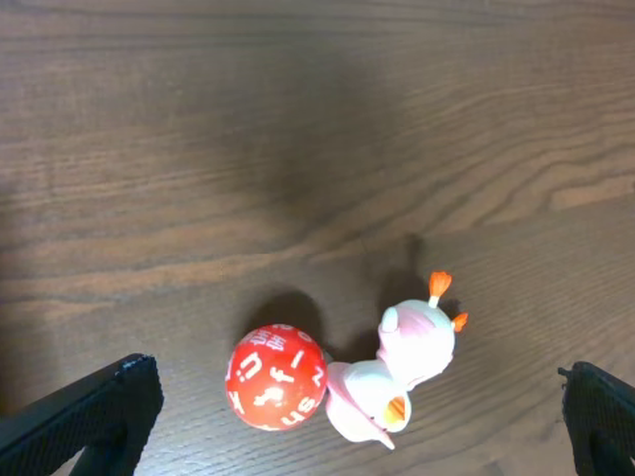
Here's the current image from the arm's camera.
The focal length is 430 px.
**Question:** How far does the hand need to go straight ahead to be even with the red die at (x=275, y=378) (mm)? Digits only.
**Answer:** 118

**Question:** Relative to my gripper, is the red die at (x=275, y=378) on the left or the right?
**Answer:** left

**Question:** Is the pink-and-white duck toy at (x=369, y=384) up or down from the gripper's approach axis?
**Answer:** down

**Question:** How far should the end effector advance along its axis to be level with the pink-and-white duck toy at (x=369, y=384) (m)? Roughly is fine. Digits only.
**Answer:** 0.14

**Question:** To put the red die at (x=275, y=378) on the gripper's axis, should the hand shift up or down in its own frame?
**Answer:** down

